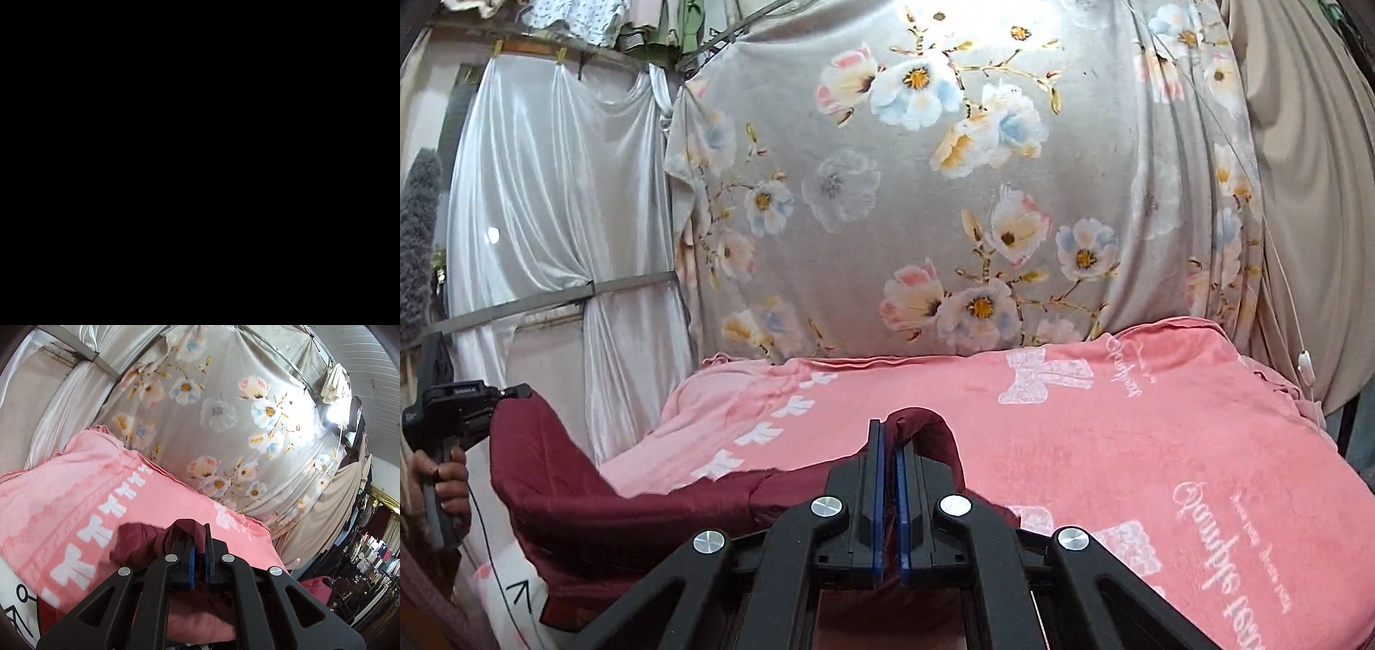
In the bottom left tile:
Q1. how far between the pink blanket at 100,488 and point 116,504
I need it in centimetres. Roughly is fine. Write numbers in words.
A1. eleven centimetres

Q2. Q: distance between point 250,438 and point 295,423, in centimetres? Roughly is fine. Write numbers in words.
A2. forty centimetres

Q3. From where this photo was taken, how far away is point 295,423, in centimetres? Roughly is fine. Write numbers in words.
A3. eighty-eight centimetres

Q4. What is the depth value of the pink blanket at 100,488, in centimetres? Roughly is fine. Write numbers in words.
A4. fifty-three centimetres

Q5. How far is point 279,481 located from point 105,425, in centimetres? Roughly is fine. Write numbers in words.
A5. one hundred thirty centimetres

Q6. When you look at this picture and think about how far things are from the camera, which would you say is nearer, point 296,514 or point 198,442?
A6. point 198,442

